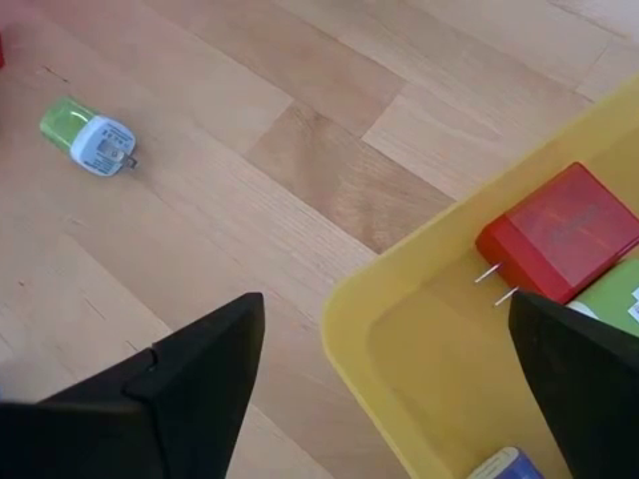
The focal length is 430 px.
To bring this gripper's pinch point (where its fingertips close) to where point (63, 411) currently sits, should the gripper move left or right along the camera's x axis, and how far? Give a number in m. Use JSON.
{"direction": "left", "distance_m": 0.045}

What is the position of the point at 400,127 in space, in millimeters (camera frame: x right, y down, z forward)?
(45, -63, 237)

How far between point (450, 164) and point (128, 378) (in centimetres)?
19.8

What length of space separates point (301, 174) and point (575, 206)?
0.448ft

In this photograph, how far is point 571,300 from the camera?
16.9 cm

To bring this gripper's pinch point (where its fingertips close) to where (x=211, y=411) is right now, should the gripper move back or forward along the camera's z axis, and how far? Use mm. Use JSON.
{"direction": "back", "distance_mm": 30}

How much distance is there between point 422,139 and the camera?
233mm

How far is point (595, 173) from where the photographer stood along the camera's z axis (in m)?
0.21

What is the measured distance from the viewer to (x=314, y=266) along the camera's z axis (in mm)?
220

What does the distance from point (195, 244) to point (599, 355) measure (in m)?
0.20

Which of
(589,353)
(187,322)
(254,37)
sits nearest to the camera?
(589,353)

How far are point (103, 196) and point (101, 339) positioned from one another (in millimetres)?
81

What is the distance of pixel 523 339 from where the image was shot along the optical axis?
0.10 m

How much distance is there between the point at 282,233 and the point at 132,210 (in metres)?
0.09

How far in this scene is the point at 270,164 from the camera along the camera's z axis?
24.3 cm

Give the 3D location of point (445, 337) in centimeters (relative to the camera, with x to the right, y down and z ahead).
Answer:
(6.0, 4.6, 19.9)

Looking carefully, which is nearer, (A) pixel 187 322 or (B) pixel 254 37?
(A) pixel 187 322

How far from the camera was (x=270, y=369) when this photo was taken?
20.8cm

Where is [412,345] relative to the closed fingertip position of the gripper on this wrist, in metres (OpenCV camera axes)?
(0.024, 0.031, 0.093)

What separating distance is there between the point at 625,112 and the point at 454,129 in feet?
0.29

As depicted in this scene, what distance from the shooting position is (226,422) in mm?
85

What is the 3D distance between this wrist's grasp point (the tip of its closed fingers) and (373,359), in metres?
0.10

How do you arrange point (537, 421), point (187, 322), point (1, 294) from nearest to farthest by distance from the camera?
point (537, 421) → point (187, 322) → point (1, 294)

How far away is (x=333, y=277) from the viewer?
217 millimetres

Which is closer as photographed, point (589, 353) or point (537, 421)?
point (589, 353)

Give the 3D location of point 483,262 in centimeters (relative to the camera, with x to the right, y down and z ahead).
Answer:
(8.1, 1.1, 20.6)

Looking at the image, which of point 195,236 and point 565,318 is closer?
point 565,318
